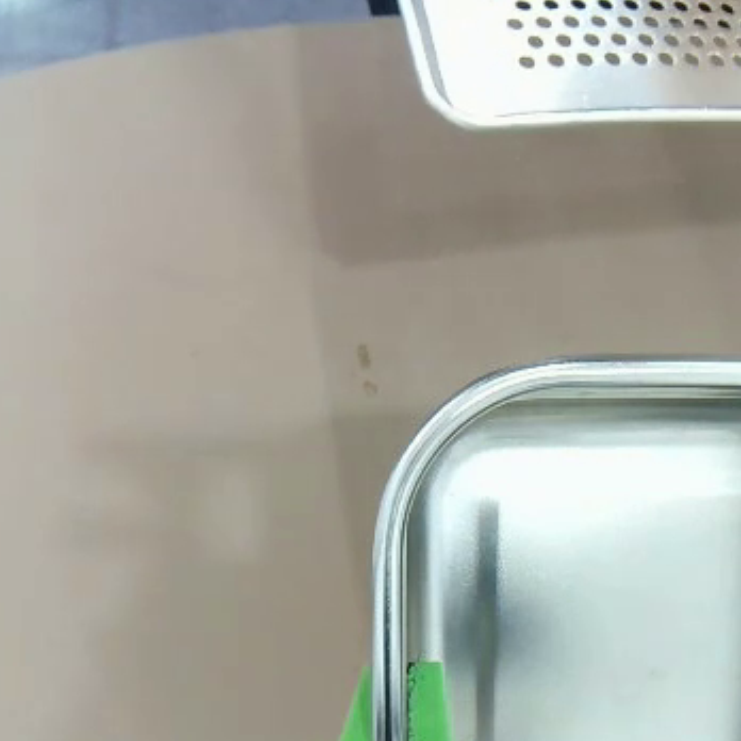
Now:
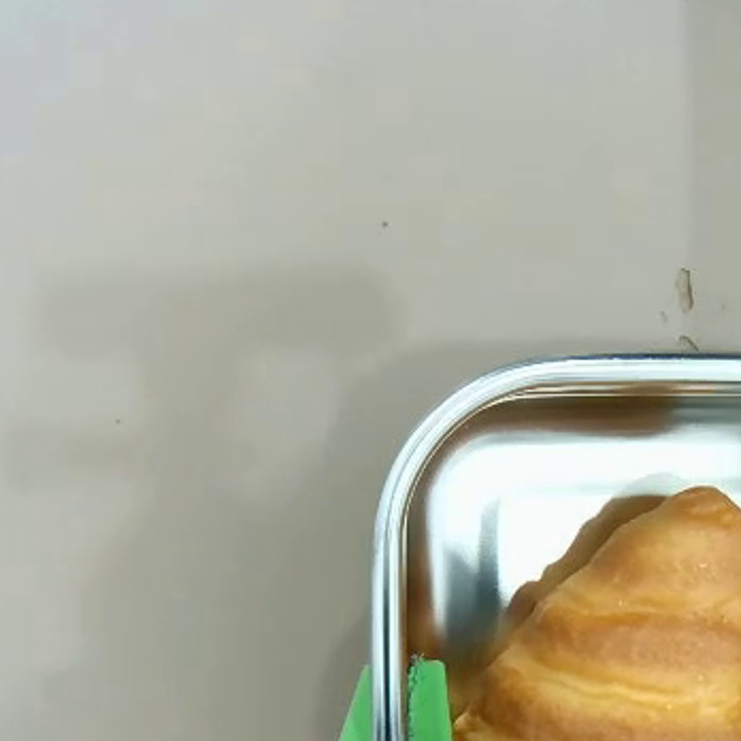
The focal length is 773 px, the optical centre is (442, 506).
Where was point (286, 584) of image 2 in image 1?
[172, 553]
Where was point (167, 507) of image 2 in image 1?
[106, 522]
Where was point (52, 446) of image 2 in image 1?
[42, 498]
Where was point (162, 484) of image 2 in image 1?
[102, 509]
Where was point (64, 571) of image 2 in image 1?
[55, 566]
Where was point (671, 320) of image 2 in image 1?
[355, 375]
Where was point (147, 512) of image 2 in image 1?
[96, 526]
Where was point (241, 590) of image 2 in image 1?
[149, 561]
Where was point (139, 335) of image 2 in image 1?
[80, 433]
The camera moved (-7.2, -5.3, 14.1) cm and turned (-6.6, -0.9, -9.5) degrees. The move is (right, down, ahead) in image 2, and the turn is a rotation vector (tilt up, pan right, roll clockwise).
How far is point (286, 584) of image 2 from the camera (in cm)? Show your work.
In image 1: (172, 553)
Lens distortion: too large to triangulate
Estimated depth: about 17.5 cm
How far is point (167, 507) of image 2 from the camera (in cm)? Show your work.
In image 1: (106, 522)
Lens distortion: too large to triangulate
Estimated depth: about 17.1 cm
